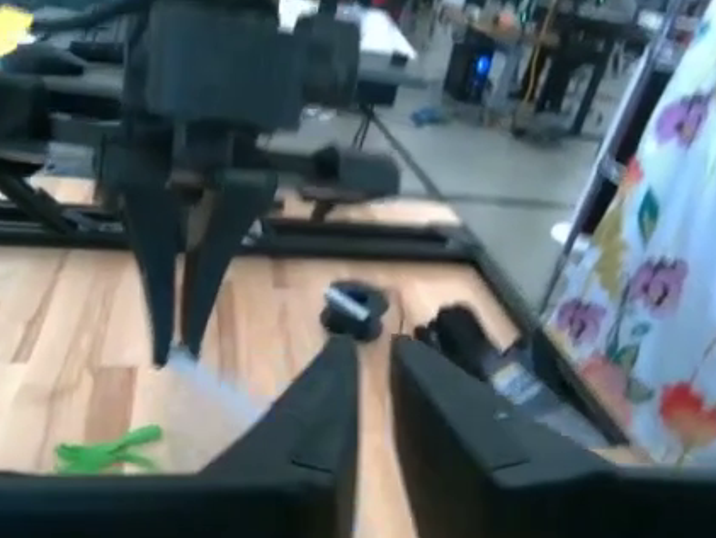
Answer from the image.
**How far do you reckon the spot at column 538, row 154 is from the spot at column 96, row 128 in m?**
4.437 metres

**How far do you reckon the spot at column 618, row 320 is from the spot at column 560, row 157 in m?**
3.086 metres

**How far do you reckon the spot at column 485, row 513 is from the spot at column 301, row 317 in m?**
0.525 metres

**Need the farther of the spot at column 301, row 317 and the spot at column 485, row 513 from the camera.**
the spot at column 301, row 317

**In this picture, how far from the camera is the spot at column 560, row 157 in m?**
4.330 metres

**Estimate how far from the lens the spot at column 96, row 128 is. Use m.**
0.204 metres

